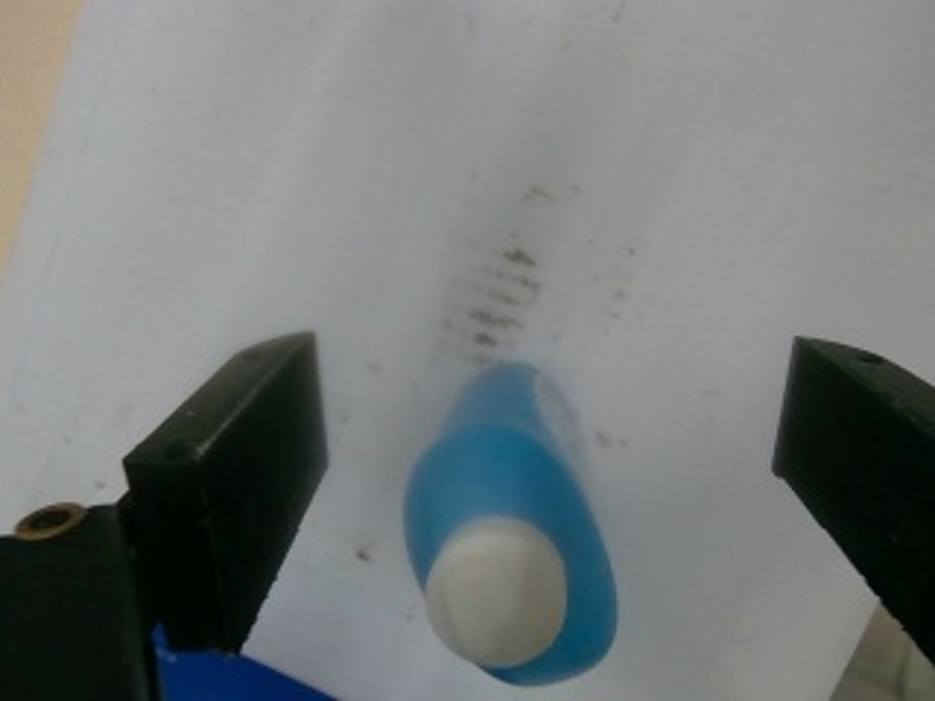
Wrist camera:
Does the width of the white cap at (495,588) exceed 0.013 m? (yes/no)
yes
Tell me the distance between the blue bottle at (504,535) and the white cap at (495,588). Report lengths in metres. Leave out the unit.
0.012
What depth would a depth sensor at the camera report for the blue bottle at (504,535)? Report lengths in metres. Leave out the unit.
0.146
